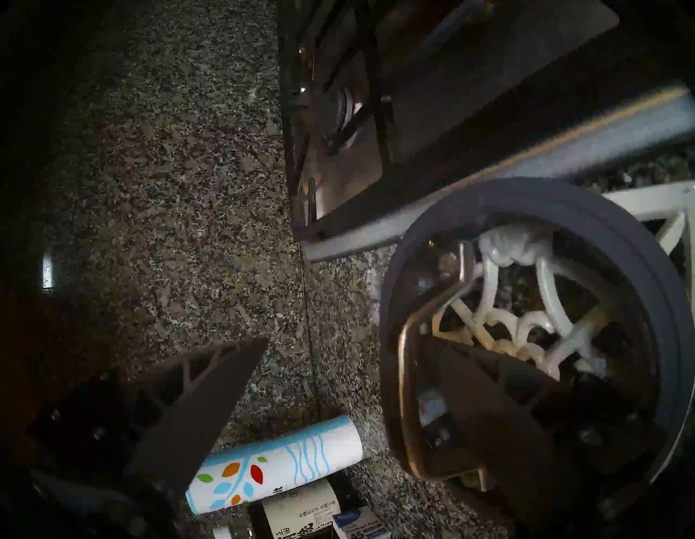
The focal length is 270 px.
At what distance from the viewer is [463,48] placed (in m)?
0.13

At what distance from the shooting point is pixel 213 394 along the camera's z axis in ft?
0.26

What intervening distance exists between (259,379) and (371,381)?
0.689ft

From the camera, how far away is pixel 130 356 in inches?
12.89

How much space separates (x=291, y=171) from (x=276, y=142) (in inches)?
5.46

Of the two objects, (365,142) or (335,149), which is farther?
(335,149)

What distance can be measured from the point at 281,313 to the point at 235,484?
24.7cm

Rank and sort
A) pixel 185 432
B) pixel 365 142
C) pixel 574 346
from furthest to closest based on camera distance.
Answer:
pixel 365 142 → pixel 574 346 → pixel 185 432

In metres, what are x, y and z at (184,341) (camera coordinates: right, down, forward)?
(-0.238, 0.105, 0.365)

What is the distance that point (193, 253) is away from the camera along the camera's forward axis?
383 mm

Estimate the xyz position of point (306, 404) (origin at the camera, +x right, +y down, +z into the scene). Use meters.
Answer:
(-0.068, 0.228, 0.436)

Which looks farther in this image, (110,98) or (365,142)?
(110,98)

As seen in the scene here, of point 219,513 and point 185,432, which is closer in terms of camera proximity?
point 185,432

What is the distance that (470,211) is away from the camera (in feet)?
0.31

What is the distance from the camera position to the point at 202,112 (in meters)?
0.40

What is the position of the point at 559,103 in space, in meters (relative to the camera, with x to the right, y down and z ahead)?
(0.084, -0.066, 0.085)

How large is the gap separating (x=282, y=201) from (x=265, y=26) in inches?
15.89

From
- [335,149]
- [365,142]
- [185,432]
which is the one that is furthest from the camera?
[335,149]

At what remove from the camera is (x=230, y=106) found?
0.43 metres

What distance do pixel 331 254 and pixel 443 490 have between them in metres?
0.28

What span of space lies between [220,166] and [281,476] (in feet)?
1.47

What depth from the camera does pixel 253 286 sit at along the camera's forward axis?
420 millimetres

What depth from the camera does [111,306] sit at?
32.2 cm
